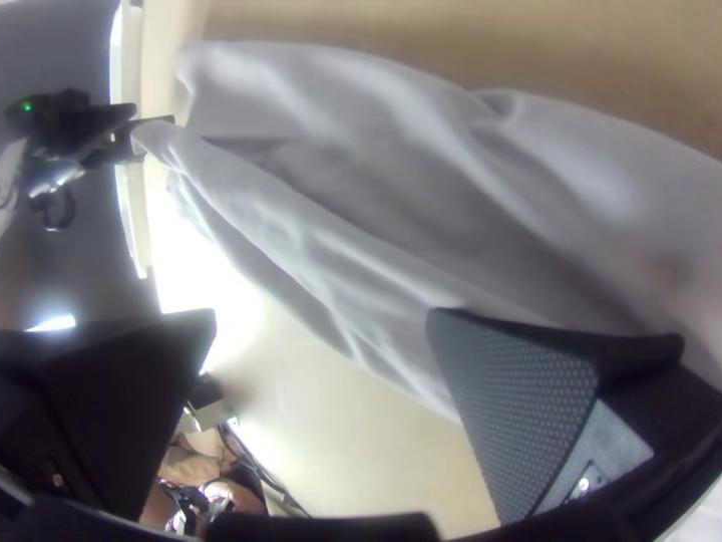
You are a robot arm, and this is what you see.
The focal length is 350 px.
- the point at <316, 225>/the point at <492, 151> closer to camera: point at <492, 151>
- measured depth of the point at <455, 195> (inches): 4.2
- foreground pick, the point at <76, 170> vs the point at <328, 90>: point at <328, 90>
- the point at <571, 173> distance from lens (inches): 3.4
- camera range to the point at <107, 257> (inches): 47.6
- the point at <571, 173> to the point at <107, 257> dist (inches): 63.6
